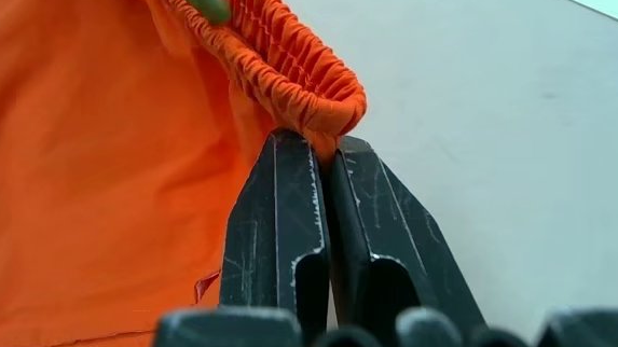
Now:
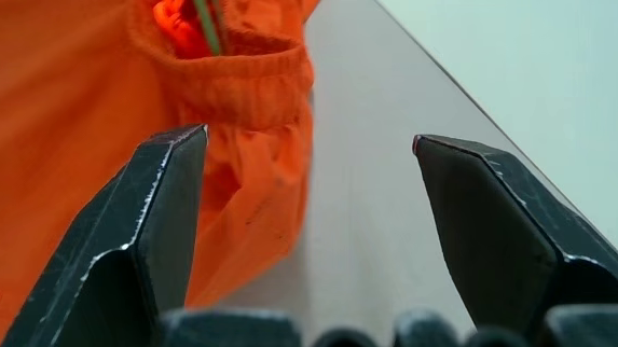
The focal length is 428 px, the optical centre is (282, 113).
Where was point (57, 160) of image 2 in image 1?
out of view
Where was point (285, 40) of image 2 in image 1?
moved
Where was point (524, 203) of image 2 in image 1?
on the gripper
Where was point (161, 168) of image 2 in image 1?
on the gripper
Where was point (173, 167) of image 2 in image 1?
on the gripper
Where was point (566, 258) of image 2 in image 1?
on the gripper
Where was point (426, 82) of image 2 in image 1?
out of view
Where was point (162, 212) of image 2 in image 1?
on the gripper
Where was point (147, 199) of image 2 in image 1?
on the gripper
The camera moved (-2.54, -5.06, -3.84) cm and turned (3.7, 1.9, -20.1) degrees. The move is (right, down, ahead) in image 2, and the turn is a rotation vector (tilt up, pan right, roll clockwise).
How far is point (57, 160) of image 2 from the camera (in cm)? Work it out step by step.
Match in image 1: out of view, so can't triangulate
Estimated depth ≈ 21.8 cm
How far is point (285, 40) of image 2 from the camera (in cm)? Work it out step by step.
Match in image 1: it moved, so can't triangulate
Estimated depth ≈ 19.0 cm
